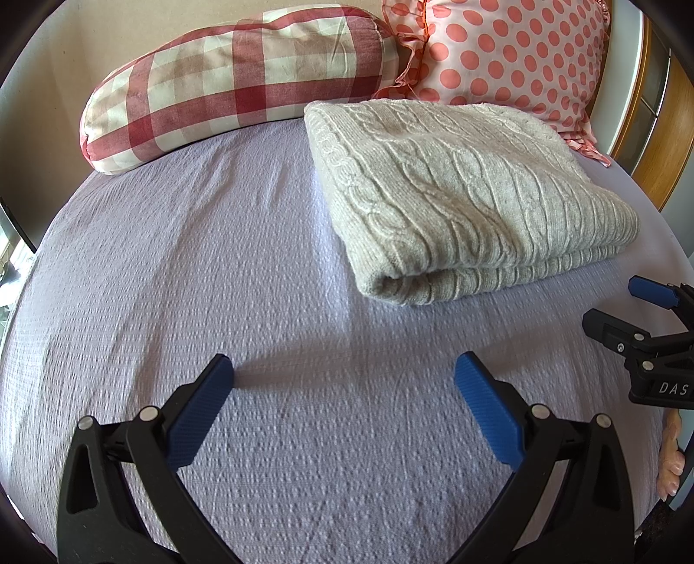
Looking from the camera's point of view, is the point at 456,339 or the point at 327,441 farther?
the point at 456,339

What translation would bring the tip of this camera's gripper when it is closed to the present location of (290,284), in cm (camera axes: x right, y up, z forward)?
(-2.9, 3.5, 0.7)

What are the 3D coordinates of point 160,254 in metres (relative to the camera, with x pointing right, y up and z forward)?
(-0.128, 0.021, 0.148)

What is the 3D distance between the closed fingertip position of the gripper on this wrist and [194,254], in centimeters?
11.2

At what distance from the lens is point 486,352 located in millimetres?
118

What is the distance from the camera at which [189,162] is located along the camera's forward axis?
21.9cm

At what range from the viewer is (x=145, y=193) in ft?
0.643

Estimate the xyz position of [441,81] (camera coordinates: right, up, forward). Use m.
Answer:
(0.123, 0.265, 0.255)

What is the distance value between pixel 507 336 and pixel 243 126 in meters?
0.314

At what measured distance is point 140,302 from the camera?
131mm

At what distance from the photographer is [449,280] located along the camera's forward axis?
12.7 centimetres

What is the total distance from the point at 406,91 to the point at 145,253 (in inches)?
13.65

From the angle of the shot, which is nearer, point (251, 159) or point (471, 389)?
point (471, 389)

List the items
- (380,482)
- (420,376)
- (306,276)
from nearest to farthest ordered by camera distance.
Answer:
(380,482)
(420,376)
(306,276)

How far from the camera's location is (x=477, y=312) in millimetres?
131

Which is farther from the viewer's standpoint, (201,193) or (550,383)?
(201,193)

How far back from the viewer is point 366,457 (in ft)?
0.301

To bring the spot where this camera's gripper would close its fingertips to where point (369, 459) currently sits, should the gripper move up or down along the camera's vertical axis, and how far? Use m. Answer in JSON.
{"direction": "down", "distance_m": 0.036}

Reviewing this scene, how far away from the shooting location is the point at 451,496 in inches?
3.12

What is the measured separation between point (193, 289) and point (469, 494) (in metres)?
0.174

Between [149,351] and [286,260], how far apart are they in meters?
0.096

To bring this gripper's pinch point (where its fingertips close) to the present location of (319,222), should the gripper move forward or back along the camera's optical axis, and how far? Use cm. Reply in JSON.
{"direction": "forward", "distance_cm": 3.3}

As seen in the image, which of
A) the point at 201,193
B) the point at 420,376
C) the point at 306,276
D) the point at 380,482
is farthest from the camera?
the point at 201,193

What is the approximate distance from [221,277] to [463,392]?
13.7 centimetres

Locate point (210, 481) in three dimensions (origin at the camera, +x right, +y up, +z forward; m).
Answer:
(-0.060, -0.085, 0.081)

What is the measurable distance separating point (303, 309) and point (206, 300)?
55 millimetres

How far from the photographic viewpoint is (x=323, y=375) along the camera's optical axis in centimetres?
11.2
